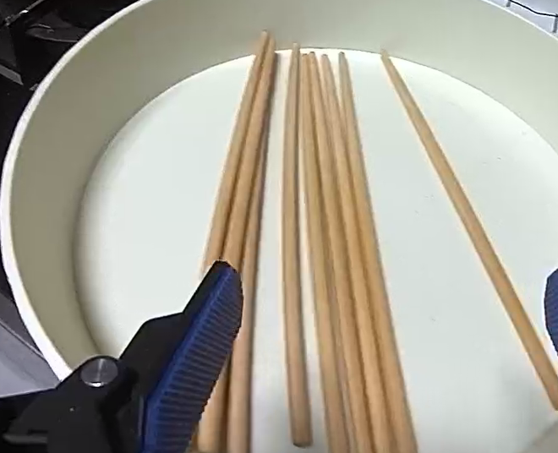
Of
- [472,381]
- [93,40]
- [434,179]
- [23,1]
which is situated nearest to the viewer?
[472,381]

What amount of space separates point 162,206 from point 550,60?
22.3cm

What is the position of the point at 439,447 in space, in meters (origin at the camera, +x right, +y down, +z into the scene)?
(0.055, 0.085, 0.176)

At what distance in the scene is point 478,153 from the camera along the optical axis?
0.876 feet

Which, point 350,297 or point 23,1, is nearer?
point 350,297

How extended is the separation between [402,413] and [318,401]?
0.03 meters

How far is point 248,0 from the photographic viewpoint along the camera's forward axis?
0.931ft

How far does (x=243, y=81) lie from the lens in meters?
0.30

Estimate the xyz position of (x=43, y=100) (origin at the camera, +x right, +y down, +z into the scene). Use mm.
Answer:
(-103, -49, 202)

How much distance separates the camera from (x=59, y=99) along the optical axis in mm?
214

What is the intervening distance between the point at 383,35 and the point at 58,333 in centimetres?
25.5

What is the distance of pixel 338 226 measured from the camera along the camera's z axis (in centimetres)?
23.2

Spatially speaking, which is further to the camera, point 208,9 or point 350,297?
point 208,9

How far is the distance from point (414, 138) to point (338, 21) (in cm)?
9.3

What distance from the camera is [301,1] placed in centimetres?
29.3

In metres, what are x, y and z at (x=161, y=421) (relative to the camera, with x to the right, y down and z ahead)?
(-0.021, 0.033, 0.082)

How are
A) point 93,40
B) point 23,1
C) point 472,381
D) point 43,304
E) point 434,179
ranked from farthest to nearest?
point 23,1, point 434,179, point 93,40, point 472,381, point 43,304

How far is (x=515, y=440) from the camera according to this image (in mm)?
175

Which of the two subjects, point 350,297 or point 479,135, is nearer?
point 350,297

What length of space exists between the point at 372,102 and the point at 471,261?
0.373ft

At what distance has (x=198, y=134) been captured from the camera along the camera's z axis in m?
0.27

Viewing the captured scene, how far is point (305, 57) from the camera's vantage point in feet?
1.01

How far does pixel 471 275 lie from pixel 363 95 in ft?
0.42
